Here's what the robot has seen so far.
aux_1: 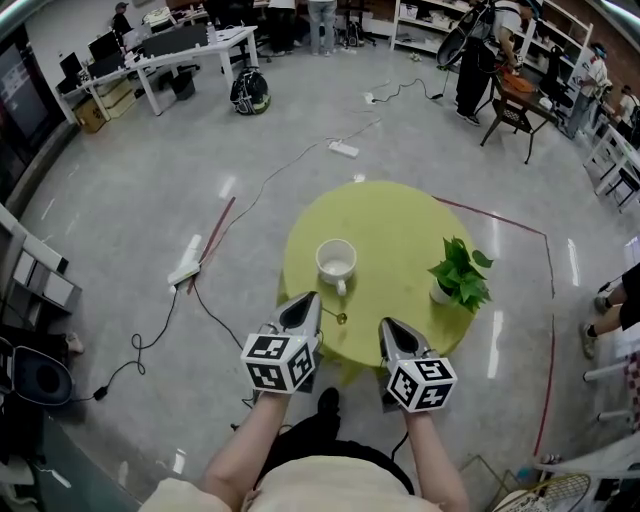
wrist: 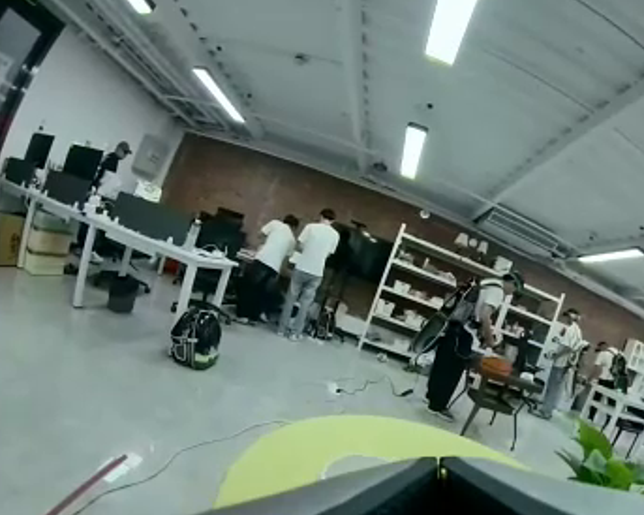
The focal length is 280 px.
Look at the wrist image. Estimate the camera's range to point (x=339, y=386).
2.36m
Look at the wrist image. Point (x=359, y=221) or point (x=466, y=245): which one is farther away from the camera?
point (x=359, y=221)
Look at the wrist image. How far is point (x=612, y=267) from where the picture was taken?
3.07m
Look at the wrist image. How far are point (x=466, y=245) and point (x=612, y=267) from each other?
2.71m
